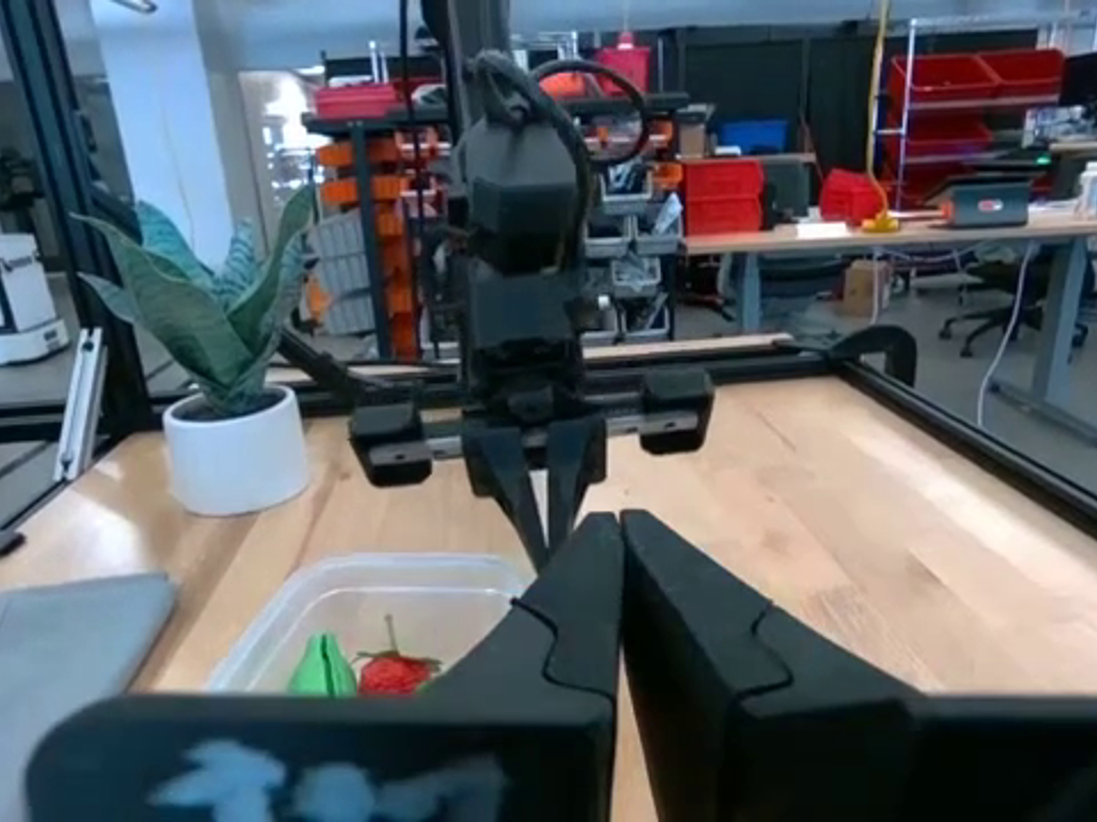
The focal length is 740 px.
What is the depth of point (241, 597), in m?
0.442
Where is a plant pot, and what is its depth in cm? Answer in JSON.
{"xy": [236, 457], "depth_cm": 53.2}
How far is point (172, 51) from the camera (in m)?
4.200
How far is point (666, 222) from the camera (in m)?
2.232
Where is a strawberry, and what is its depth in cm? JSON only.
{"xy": [394, 674], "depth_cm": 31.6}
